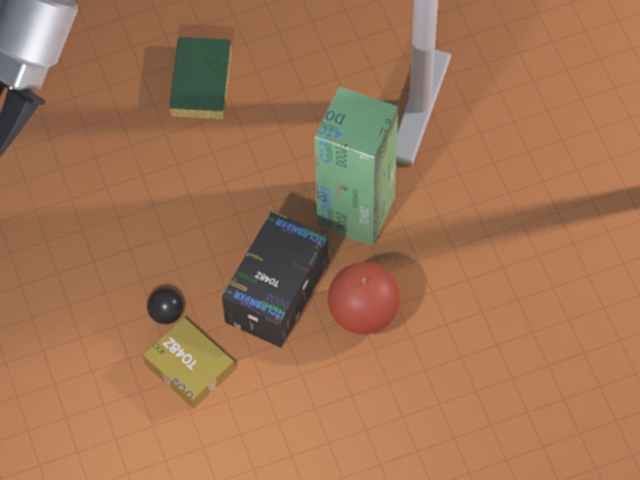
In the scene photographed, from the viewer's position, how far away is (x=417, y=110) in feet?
8.137

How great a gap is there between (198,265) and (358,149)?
28.2cm

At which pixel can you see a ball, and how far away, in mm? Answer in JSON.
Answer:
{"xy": [165, 306], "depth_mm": 2339}

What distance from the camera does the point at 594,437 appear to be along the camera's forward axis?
7.552ft

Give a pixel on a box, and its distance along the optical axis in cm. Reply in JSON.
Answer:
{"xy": [188, 362], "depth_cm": 232.1}

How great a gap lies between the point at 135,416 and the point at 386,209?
381mm

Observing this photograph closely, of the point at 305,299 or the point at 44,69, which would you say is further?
the point at 305,299

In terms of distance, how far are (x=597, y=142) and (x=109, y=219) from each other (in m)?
0.589

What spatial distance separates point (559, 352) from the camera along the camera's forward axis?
2.350 metres

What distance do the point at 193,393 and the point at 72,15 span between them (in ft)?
1.571

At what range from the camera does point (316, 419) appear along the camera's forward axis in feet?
7.600

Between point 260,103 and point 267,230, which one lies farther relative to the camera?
point 260,103

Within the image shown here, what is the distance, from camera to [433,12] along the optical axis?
2297mm

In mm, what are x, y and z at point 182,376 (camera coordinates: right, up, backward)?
(-154, -153, -2313)

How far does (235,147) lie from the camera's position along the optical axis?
8.134 feet

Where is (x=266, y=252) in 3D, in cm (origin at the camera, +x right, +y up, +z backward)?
(-6.0, -1.4, -233.4)

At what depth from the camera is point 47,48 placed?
2.046 meters

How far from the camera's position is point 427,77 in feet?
7.925

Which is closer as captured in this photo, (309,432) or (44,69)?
(44,69)
